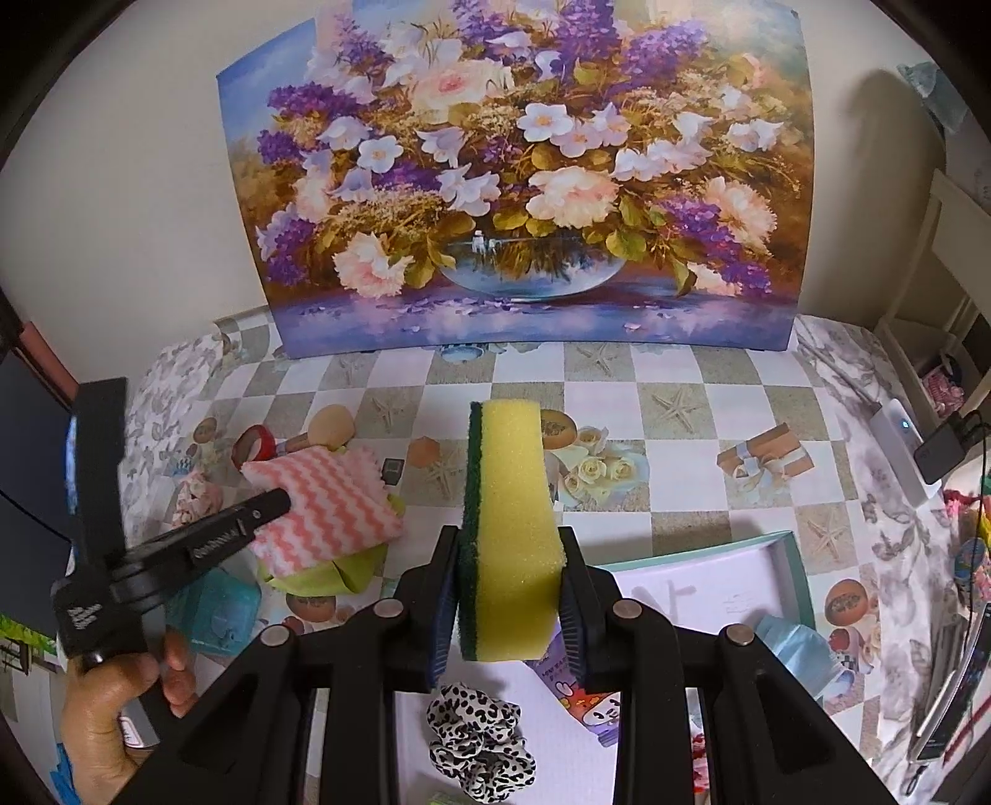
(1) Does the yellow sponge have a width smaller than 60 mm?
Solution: Yes.
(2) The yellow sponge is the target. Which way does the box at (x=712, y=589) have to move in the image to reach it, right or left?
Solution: left
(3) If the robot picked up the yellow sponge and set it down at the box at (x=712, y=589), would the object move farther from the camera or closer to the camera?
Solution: farther
